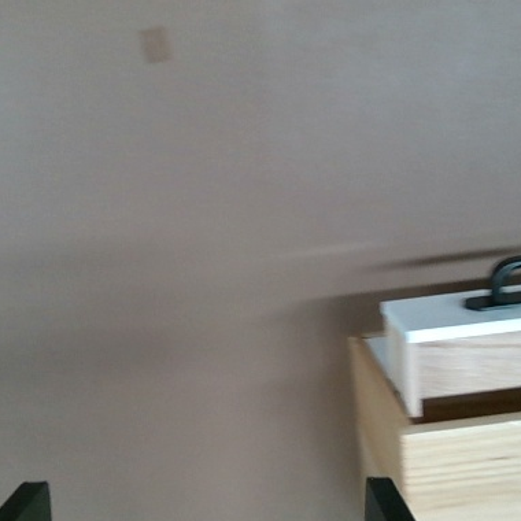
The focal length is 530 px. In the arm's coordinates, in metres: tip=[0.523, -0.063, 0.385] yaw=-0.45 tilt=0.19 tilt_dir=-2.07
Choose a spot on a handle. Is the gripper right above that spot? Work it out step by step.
Handle: pixel (497, 299)
Where the gripper would land: (237, 241)
Gap right in the picture: about 0.201 m
Gap up in the picture: about -0.019 m
Picture right, in the arm's axes = (cos(yaw), sin(yaw)) = (cos(-0.45), sin(-0.45)) = (0.900, -0.435)
Picture up, in the arm's axes = (-sin(yaw), cos(yaw)) = (0.435, 0.900)
Move = gap right * picture right + gap up * picture up = 0.201 * (0.900, -0.435) + (-0.019) * (0.435, 0.900) = (0.173, -0.105) m
Goal = tip + move = (0.523, -0.063) + (0.173, -0.105) = (0.696, -0.168) m
Length of the move = sqrt(0.173^2 + (-0.105)^2) = 0.202 m
Lined up (within 0.02 m)? 0.202 >= 0.02, so no
